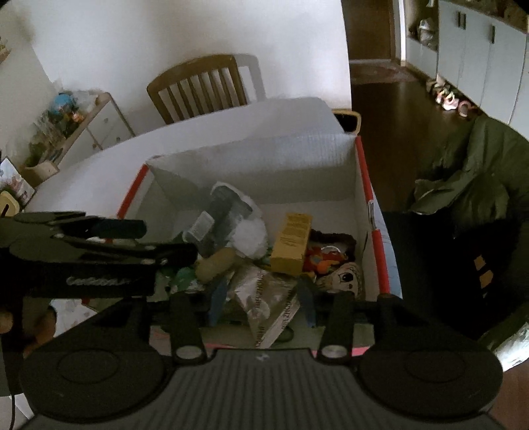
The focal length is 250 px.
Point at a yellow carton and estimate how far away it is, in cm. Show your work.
Pixel: (287, 257)
Edges: (276, 240), (306, 246)
Size in the image = √((306 − 276)² + (246 − 240)²) = 31 px
Physical size ≈ 2.9 cm
Distance = focal length × physical size / size in the image = 250 × 2.9 / 31 = 23.4 cm
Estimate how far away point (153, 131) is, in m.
0.585
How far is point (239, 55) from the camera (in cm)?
97.0
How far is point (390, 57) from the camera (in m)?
2.090
